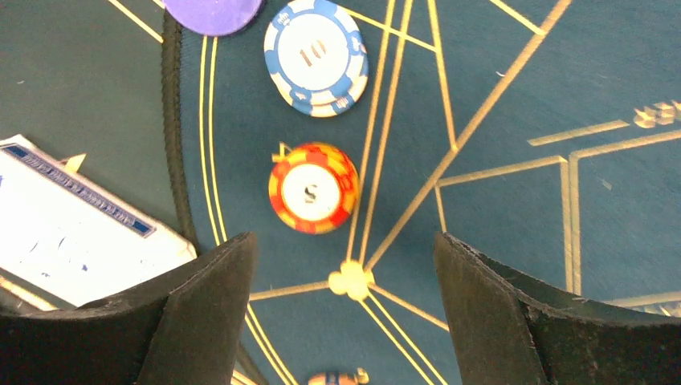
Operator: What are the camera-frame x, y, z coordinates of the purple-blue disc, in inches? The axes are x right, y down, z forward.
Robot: (-2.2, -3.0, 5.7)
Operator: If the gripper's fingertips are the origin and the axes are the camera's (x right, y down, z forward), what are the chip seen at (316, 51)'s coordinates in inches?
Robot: (-0.4, -3.3, -0.3)
